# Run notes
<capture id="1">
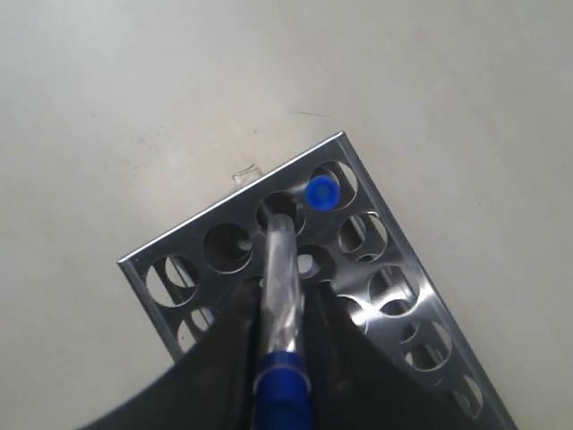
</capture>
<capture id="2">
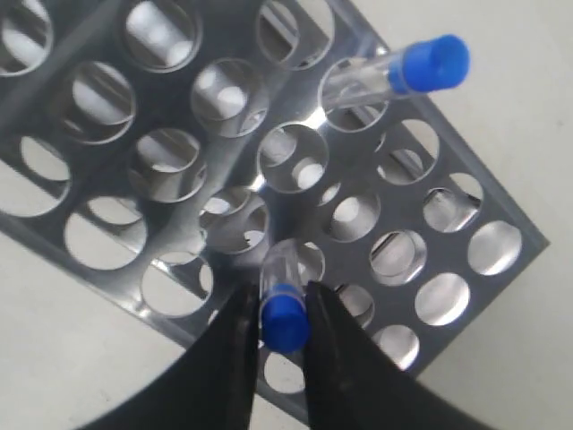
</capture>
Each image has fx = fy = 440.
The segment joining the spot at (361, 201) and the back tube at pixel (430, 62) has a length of 6 centimeters.
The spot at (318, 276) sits 15 centimeters from the camera.
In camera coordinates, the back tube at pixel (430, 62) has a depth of 10 centimeters.
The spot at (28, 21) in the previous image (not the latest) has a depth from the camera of 27 centimeters.
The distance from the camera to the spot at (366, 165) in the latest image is 14 centimeters.
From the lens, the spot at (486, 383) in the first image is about 18 centimeters away.
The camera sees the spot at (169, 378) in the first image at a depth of 7 centimeters.
